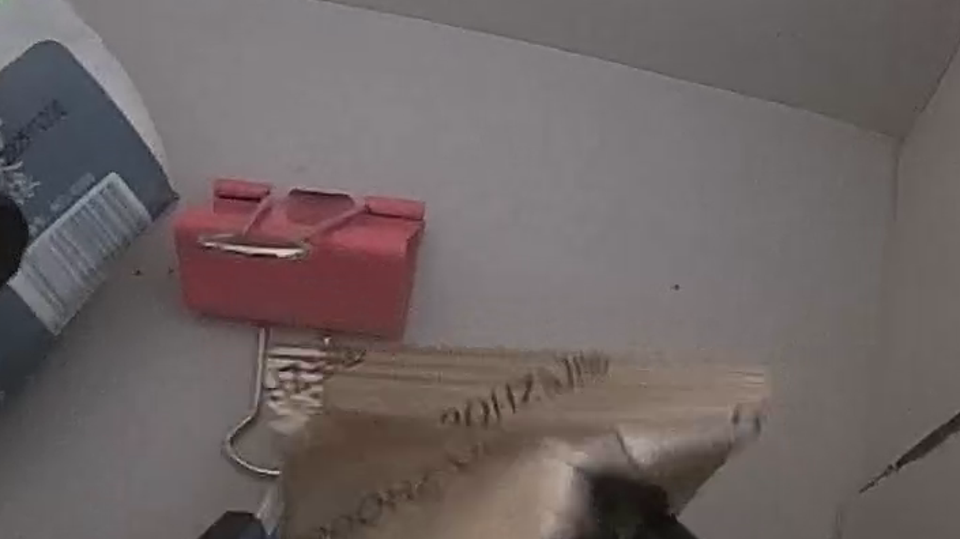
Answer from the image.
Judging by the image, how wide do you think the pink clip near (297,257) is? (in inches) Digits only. 1.2
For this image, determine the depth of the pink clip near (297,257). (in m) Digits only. 0.213
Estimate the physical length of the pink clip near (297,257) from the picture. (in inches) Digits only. 2.0
